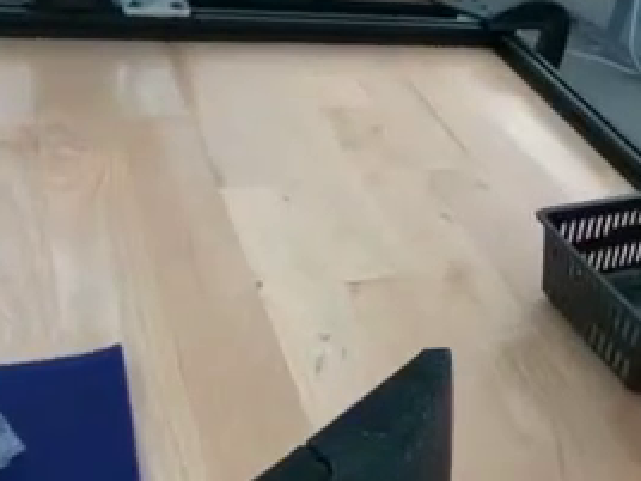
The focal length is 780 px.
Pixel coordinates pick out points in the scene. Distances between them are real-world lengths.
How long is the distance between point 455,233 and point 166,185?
176 mm

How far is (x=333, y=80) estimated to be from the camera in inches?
24.86

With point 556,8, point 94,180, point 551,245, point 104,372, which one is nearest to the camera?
point 104,372

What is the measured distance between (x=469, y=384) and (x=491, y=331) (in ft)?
0.14

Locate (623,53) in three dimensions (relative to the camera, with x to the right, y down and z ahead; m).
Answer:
(1.222, -0.761, 2.977)

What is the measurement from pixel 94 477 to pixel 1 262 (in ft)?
0.47

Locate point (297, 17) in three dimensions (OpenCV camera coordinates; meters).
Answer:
(-0.016, -0.190, 0.679)

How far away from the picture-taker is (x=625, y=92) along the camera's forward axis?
2.80 m

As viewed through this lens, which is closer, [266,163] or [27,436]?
[27,436]

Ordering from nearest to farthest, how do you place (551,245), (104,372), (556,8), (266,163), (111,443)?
(111,443) → (104,372) → (551,245) → (266,163) → (556,8)

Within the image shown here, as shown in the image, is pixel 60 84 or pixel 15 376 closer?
pixel 15 376

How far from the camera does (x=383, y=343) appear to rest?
1.300ft

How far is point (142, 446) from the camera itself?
335 millimetres

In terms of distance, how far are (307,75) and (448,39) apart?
16.6cm

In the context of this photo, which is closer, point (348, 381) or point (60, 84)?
point (348, 381)

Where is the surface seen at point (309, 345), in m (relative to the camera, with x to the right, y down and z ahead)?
(-0.003, 0.052, 0.390)

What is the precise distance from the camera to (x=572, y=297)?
40.6 centimetres

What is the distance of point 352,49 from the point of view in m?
0.69

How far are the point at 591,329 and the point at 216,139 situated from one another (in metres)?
0.28

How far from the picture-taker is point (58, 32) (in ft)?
2.04

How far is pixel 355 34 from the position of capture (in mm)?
693

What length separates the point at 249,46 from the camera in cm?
66.2

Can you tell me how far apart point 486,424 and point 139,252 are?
0.667 feet
